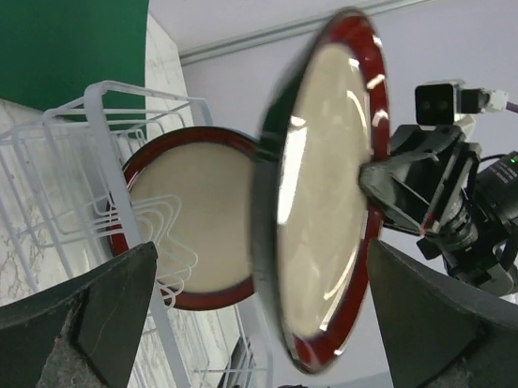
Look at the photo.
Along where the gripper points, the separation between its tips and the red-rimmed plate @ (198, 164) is 20 cm.
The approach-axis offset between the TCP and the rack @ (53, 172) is 15 cm.
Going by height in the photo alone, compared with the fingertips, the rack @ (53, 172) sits higher.
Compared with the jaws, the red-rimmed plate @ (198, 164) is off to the left.
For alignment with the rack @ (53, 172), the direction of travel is left.
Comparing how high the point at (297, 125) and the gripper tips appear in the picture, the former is higher.
